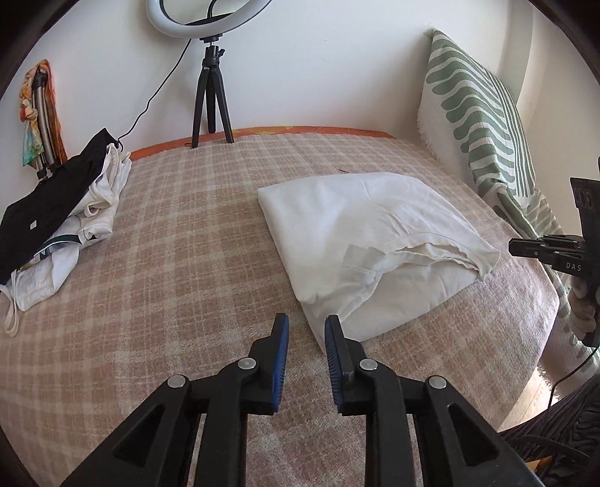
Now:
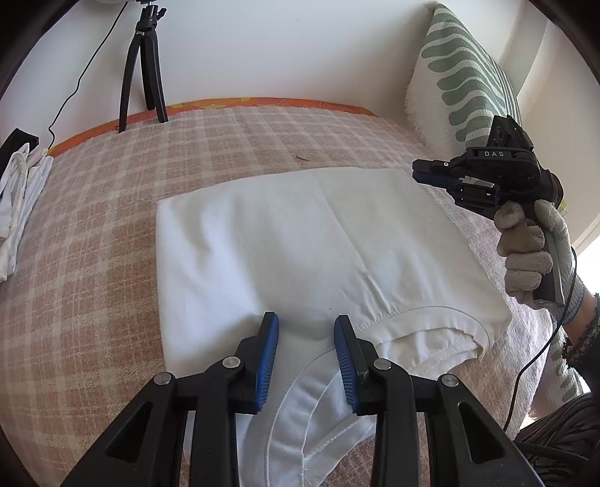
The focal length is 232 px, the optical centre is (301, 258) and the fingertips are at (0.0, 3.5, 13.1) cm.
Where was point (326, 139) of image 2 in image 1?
[358, 158]
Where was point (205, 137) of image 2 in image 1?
[270, 155]
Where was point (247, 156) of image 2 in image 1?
[306, 169]
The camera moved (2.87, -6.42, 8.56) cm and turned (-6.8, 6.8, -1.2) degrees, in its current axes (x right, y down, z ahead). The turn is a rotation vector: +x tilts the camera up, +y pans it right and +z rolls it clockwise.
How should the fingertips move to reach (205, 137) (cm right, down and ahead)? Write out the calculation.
Match in image 1: (270, 155)
Lens distortion: too large to triangulate
Depth by eye ≈ 23.3 cm
Right of the camera ≈ -11.6 cm
Down from the camera ≈ -14.5 cm
From the fingertips = (right, down, depth) − fingertips = (-11.6, -14.5, 23.3) − (0.0, 3.5, 13.1) = (-11.6, -18.0, 10.2) cm
Would the fingertips close on that exact spot? no
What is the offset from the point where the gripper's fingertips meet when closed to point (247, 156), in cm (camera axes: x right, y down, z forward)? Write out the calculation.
Match in image 1: (306, 169)
Lens distortion: too large to triangulate
Depth by eye ≈ 22.3 cm
Right of the camera ≈ -5.7 cm
Down from the camera ≈ -10.7 cm
From the fingertips = (right, down, depth) − fingertips = (-5.7, -10.7, 22.3) − (0.0, 3.5, 13.1) = (-5.7, -14.2, 9.2) cm
Would the fingertips close on that exact spot? no
